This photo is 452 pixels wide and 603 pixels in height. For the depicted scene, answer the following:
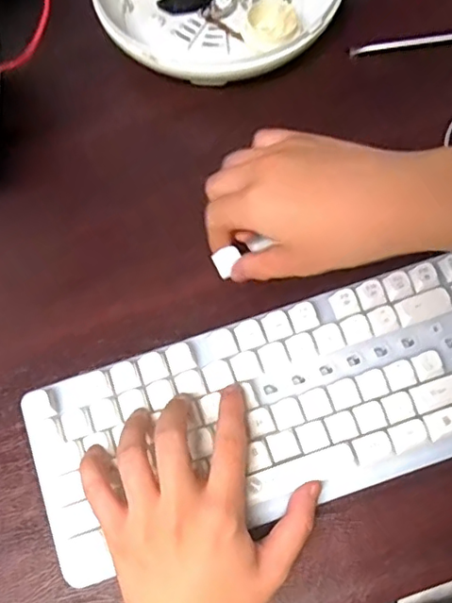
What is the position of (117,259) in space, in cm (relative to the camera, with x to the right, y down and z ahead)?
(-8.0, -2.9, 42.9)

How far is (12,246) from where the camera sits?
42.7 cm

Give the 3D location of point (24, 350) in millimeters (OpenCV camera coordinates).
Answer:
(-142, 36, 398)

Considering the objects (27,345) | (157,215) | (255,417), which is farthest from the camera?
(157,215)

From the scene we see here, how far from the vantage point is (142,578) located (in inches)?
11.10

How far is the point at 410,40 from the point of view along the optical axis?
500 millimetres

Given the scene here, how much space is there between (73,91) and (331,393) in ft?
1.09

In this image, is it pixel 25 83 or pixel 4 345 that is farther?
pixel 25 83

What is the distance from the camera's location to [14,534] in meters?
0.34

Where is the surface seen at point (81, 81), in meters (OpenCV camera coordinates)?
(-0.119, -0.176, 0.506)

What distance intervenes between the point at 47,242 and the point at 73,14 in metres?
0.23

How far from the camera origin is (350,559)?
0.32 metres

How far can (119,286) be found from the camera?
42.1 cm

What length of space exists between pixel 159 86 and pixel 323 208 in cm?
25.3

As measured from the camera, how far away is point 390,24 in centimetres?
51.1

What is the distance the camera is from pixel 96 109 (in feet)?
1.59

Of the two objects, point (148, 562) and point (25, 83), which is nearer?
point (148, 562)

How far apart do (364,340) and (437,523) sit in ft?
0.41

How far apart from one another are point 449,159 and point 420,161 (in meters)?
0.01

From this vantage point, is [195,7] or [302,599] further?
[195,7]

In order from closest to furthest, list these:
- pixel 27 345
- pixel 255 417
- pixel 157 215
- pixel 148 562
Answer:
pixel 148 562, pixel 255 417, pixel 27 345, pixel 157 215

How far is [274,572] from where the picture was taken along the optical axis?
0.967ft

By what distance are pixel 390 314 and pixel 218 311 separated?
0.12 meters
